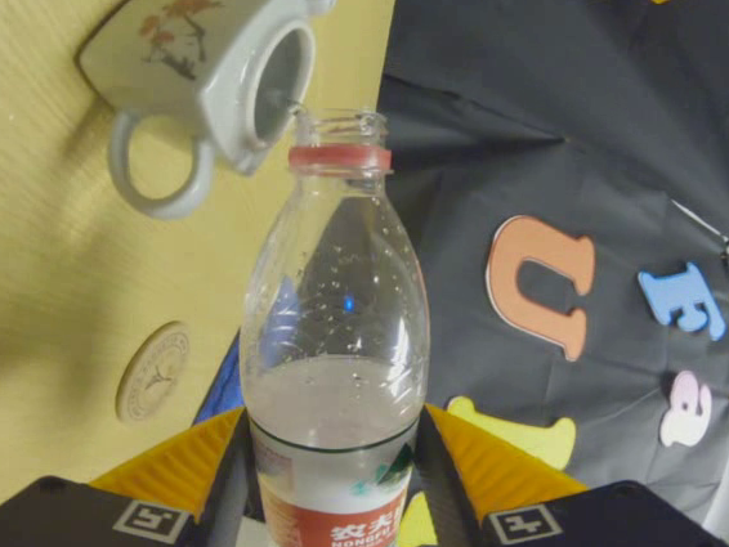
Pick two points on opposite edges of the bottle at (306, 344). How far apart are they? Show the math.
Real size: about 5.5 cm
Edges: (241, 344), (428, 344)
Apparent size = 428 - 241 = 187 px
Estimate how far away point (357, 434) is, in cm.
10.5
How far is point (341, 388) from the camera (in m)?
0.106
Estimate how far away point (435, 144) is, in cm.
91.5
